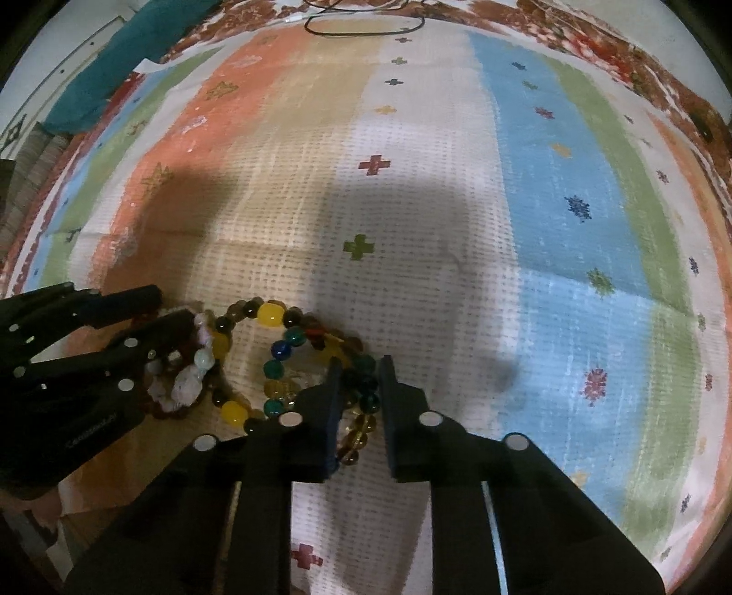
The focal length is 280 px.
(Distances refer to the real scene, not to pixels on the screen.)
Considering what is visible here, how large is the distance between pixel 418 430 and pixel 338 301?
77 mm

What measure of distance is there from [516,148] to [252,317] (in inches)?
8.07

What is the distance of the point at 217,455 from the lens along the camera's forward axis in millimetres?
61

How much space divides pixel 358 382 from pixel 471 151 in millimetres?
159

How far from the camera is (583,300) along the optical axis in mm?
123

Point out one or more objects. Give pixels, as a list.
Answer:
- multicoloured bracelet [280,350]

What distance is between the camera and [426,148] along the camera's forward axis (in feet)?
0.531

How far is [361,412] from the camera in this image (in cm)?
11.8

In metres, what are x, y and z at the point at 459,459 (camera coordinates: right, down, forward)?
(0.024, 0.041, 0.061)

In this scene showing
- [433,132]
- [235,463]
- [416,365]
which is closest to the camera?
[235,463]

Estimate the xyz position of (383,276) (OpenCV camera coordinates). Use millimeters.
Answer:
(9, -12, 137)

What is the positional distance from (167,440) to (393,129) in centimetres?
24.6

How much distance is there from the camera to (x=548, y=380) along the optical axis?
4.48 inches

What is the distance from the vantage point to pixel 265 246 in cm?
14.8

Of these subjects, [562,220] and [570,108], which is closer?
[562,220]

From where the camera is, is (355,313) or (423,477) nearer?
(423,477)

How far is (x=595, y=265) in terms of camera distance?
129mm

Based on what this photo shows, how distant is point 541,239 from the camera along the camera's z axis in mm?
136
